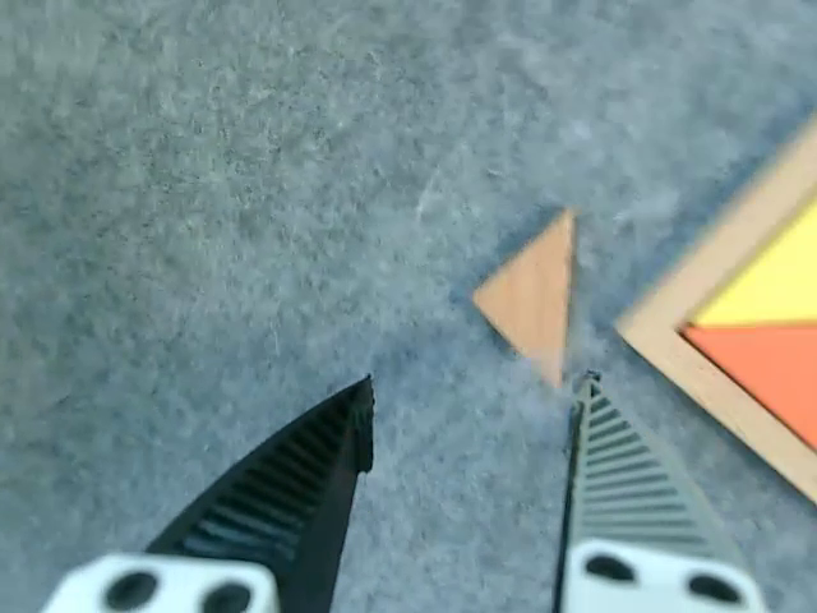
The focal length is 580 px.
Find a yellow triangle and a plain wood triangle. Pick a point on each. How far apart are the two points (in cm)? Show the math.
Yellow triangle: at (772, 290), depth ≈ 13.7 cm
Plain wood triangle: at (526, 296), depth ≈ 14.7 cm
Difference in the image plane ≈ 5.6 cm
Depth difference = 14.7 - 13.7 = 1.0 cm
Straight-line distance = √(difference in the image plane² + depth difference²) = √(5.6² + 1.0²) = 5.7 cm
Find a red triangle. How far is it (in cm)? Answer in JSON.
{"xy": [770, 358], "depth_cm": 14.3}
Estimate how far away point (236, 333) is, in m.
0.171
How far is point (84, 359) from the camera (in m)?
0.183
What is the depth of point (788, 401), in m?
0.145
